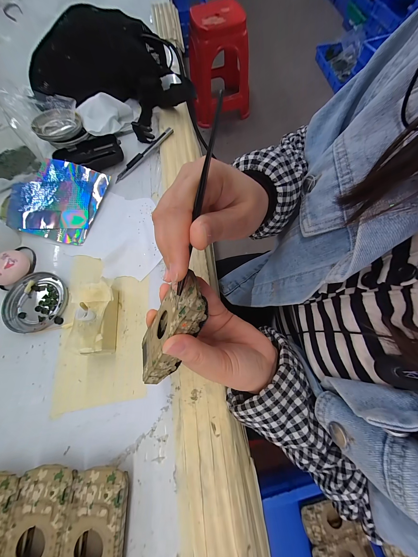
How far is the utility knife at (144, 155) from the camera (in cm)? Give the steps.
Edges: (115, 181), (172, 128)
Actual size across the line of sight ≈ 13.2 cm
Size in pixels = √((172 − 115)² + (181 − 128)²) = 78 px
Focal length ≈ 200 px
Distance from the camera = focal length × actual size ÷ size in pixels = 200 × 13.2 ÷ 78 = 33.8 cm
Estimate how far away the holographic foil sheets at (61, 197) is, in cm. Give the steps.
Edges: (13, 185), (96, 215)
Actual size across the line of sight ≈ 13.6 cm
Size in pixels = √((96 − 13)² + (215 − 185)²) = 88 px
Distance from the camera = focal length × actual size ÷ size in pixels = 200 × 13.6 ÷ 88 = 30.9 cm
